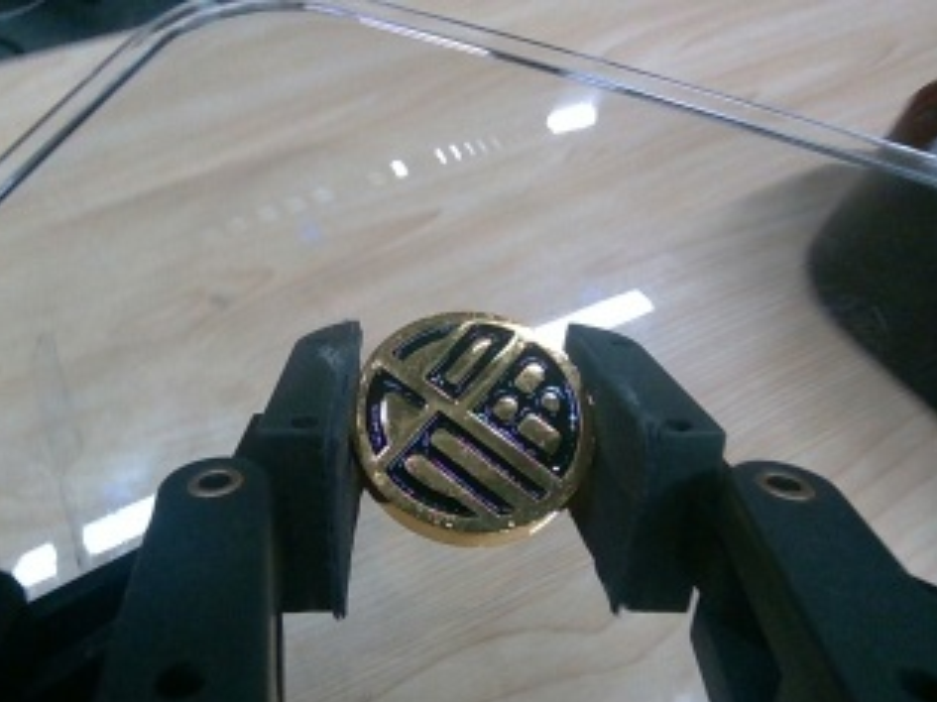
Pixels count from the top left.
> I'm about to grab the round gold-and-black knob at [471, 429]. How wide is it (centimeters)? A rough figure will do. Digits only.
3
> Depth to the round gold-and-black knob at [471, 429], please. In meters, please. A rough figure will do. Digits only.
0.09
